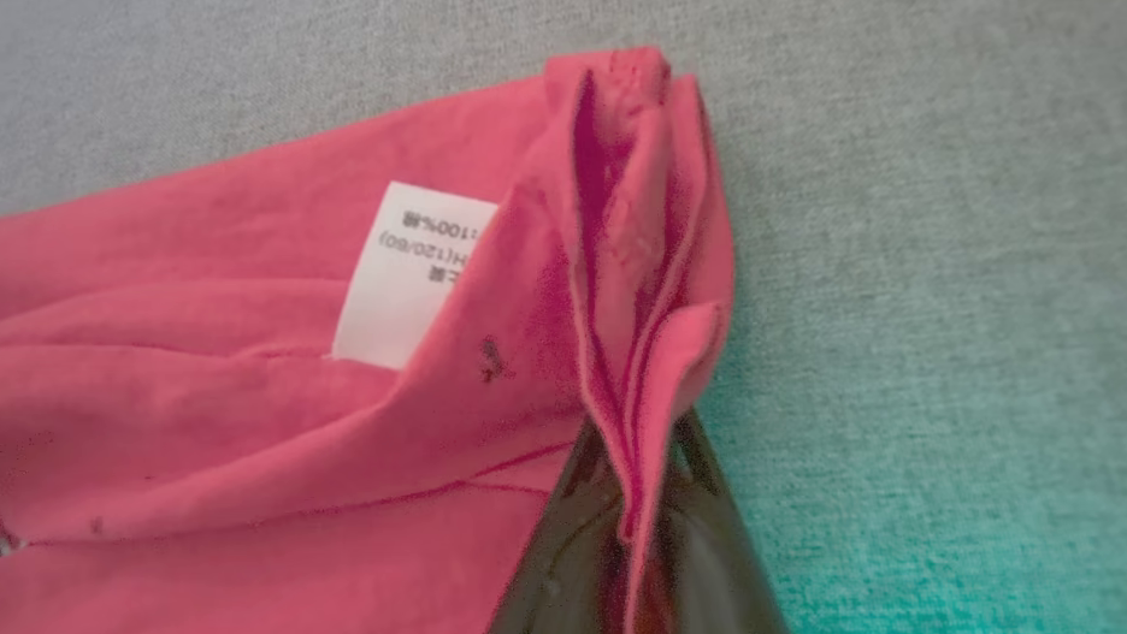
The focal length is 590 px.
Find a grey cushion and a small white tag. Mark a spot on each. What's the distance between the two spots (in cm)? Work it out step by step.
Grey cushion: at (1051, 76), depth ≈ 10.1 cm
Small white tag: at (431, 224), depth ≈ 9.8 cm
Difference across the image ≈ 11.0 cm
Depth difference = 10.1 - 9.8 = 0.3 cm
Straight-line distance = √(difference across the image² + depth difference²) = √(11.0² + 0.3²) = 11.0 cm
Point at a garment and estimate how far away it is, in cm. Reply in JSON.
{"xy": [265, 497], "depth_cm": 9.5}
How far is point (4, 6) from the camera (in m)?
0.232
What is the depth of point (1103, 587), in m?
0.078
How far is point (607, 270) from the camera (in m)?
0.088
